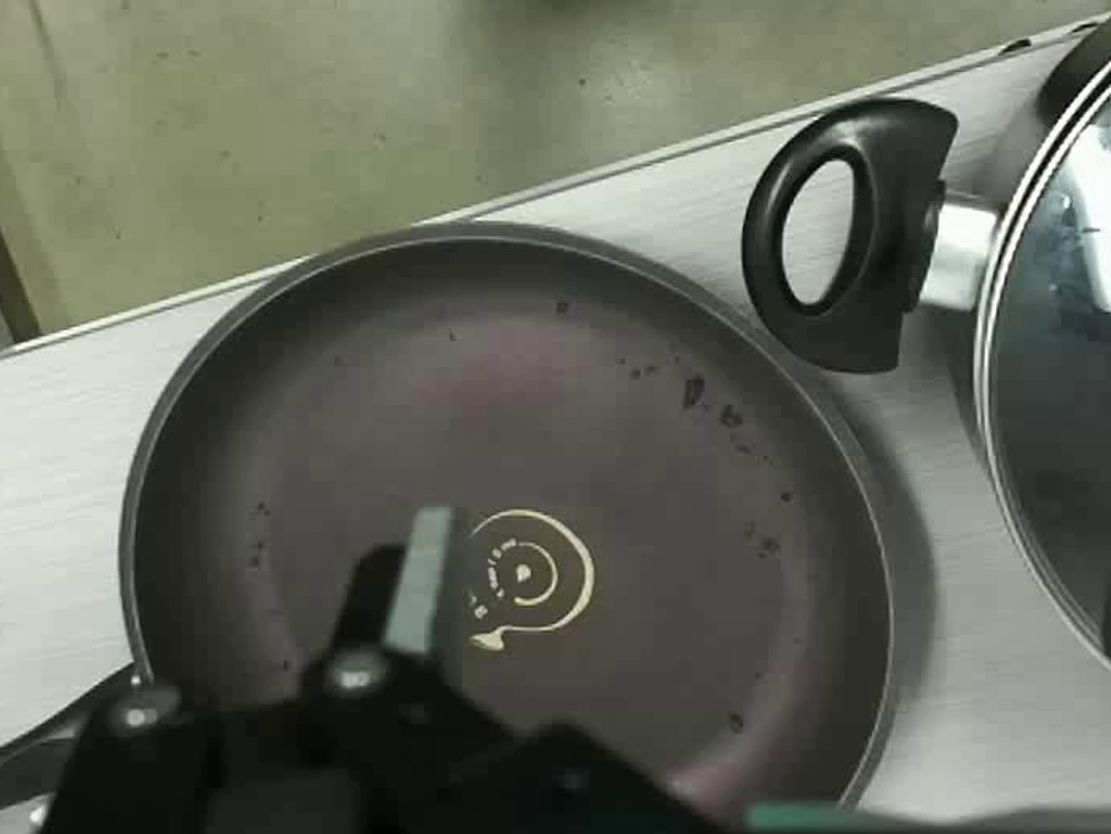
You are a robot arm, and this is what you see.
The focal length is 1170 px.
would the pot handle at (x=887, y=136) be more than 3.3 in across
no
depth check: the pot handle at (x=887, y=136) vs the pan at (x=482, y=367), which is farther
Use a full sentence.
Between the pot handle at (x=887, y=136) and the pan at (x=482, y=367), the more distant from the lens is the pan.
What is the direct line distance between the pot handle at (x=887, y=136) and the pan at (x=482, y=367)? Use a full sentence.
The straight-line distance between the pot handle at (x=887, y=136) and the pan at (x=482, y=367) is 210 mm.
